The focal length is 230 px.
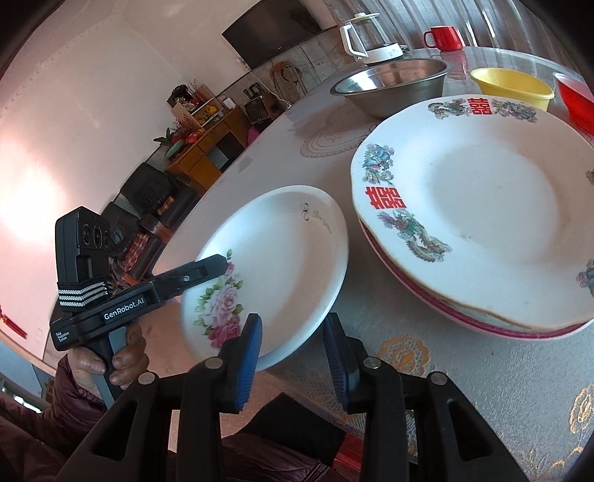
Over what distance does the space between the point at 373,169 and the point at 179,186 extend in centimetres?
284.4

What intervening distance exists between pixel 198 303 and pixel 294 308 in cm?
9.5

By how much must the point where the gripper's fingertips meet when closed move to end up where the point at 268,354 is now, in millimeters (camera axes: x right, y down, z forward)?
(-13, 13, -19)

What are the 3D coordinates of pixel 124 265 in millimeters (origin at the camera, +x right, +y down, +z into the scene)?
(-1850, 76, 2039)

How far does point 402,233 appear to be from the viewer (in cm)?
9.4

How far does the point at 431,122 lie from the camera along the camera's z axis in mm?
133

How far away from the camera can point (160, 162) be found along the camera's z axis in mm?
2421

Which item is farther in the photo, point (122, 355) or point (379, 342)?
point (122, 355)

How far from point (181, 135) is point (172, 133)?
127 mm

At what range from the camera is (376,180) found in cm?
12.4

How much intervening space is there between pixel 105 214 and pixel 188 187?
112.8 centimetres

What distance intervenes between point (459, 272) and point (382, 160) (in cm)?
9.6

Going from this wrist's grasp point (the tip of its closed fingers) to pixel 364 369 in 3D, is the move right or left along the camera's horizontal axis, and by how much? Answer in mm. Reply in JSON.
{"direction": "right", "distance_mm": 25}

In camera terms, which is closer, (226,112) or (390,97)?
(390,97)

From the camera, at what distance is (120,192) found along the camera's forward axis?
214.1cm

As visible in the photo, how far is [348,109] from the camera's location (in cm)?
30.8

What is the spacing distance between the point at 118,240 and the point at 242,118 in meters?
2.181

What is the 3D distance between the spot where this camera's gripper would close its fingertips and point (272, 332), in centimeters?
1.8

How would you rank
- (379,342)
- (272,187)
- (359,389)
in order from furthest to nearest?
(272,187) > (379,342) > (359,389)

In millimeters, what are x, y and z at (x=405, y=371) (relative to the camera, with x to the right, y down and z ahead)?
(56, 55, 92)

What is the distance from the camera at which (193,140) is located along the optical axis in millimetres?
2389

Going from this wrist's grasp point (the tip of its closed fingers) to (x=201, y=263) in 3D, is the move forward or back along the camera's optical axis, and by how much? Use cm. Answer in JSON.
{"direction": "forward", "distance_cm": 5.1}

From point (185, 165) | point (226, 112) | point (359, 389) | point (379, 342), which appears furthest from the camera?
point (226, 112)

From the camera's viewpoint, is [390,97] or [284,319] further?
[390,97]

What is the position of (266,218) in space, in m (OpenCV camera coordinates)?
(-0.023, -0.036, 0.202)

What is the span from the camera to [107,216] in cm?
202.9

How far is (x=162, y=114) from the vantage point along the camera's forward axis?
226.2cm
